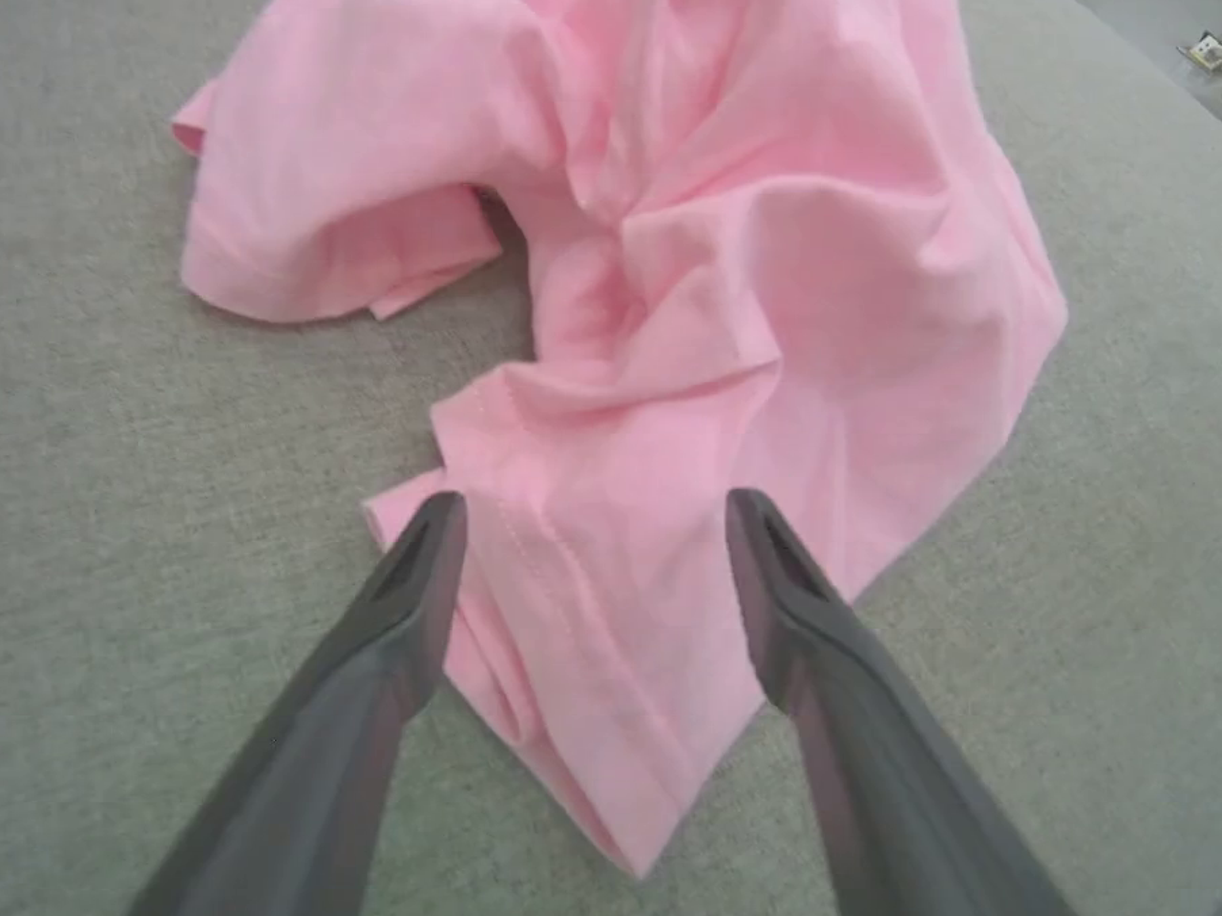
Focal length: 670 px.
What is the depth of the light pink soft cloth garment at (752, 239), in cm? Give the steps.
True size ≈ 15.4 cm
Edge pixels: (440, 449), (972, 93)
Size in pixels = sqrt((972 - 440)^2 + (449 - 93)^2) = 640 px
Depth = focal length * true size / size in pixels = 670 * 15.4 / 640 = 16.1 cm
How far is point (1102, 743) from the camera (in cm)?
16.5
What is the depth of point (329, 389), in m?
0.158
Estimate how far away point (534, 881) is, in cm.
12.3
